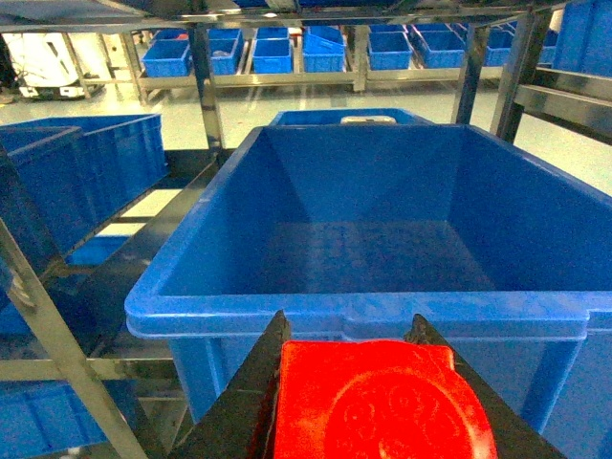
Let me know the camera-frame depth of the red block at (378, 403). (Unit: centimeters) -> The camera is 6.1 centimeters from the red block at (378, 403).
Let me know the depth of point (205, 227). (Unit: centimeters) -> 30.5 centimeters.
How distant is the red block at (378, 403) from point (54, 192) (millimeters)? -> The distance is about 678 millimeters.
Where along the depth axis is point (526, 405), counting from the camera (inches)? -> 9.0 inches.
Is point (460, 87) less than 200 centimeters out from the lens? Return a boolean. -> true
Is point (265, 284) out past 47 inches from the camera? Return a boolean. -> false
